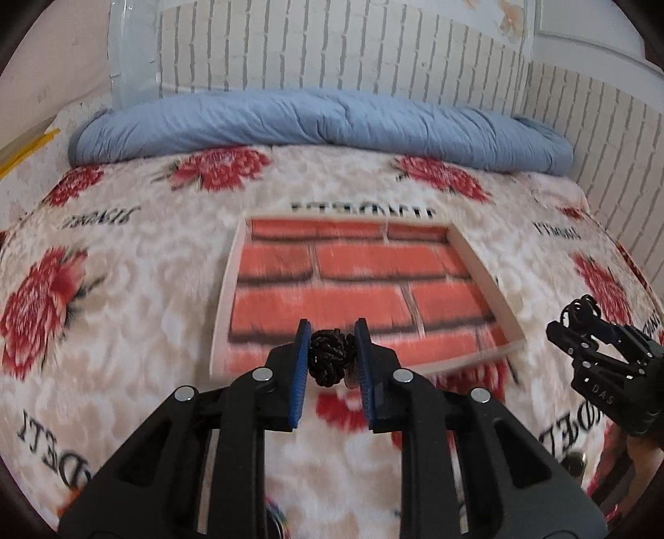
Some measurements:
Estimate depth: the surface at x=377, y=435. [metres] It's roughly 0.185 metres from the lens.
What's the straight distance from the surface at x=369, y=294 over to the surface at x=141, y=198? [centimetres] 50.0 centimetres
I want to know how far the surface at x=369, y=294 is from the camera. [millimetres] Close to 303 millimetres.
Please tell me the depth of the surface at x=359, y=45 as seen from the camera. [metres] 0.785 metres, roughly.
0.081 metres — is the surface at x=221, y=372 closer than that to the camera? nope
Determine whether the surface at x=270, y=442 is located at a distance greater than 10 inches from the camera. nope
